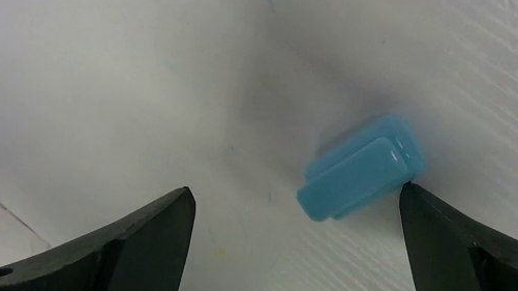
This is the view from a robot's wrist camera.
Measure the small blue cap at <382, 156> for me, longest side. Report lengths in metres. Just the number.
0.048

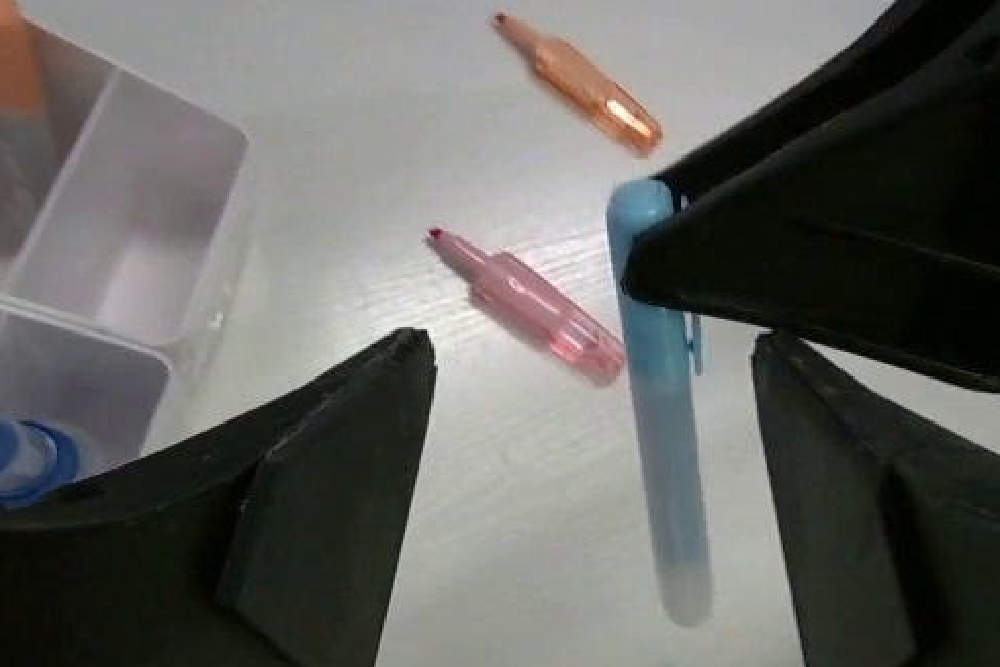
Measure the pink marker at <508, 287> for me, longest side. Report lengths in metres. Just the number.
0.115

